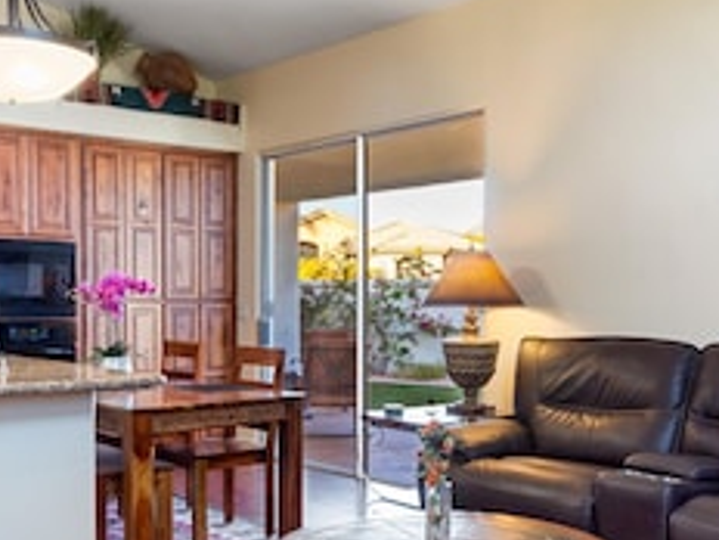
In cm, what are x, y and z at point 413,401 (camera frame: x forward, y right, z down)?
(609, 38, 87)

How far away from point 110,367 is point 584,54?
9.09ft

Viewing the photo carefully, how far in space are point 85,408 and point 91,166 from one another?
3.26 metres

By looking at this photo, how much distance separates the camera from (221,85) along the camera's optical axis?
756 cm

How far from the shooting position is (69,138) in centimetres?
656

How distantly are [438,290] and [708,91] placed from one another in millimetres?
1588

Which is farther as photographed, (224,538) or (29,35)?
(224,538)

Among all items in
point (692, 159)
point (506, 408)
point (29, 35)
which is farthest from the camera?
point (506, 408)

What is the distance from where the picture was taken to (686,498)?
3.37 metres

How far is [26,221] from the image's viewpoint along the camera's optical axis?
6.37m

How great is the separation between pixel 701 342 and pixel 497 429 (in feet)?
3.37

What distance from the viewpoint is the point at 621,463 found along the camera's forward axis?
3.91m

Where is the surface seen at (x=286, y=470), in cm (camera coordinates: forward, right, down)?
(434, -32, 93)

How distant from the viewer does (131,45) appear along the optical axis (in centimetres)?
709

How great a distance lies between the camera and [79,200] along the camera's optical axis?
661 centimetres

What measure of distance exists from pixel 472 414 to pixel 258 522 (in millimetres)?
1266

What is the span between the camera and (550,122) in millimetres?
4918

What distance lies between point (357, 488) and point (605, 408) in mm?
2096

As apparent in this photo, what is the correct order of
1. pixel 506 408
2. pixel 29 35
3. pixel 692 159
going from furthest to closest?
pixel 506 408
pixel 692 159
pixel 29 35

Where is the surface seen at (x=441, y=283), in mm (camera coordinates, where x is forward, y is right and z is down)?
(4692, 429, 76)

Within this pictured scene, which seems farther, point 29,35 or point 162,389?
point 162,389

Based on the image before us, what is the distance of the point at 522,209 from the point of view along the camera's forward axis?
5059mm
